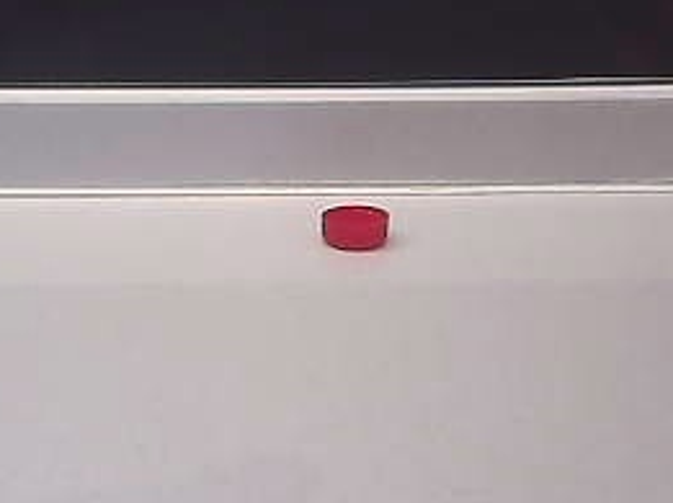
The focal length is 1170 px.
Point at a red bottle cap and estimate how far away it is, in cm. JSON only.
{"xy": [359, 225], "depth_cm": 57.2}
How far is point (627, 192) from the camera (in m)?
0.645
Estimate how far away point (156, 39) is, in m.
0.637
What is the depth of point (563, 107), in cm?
63.5
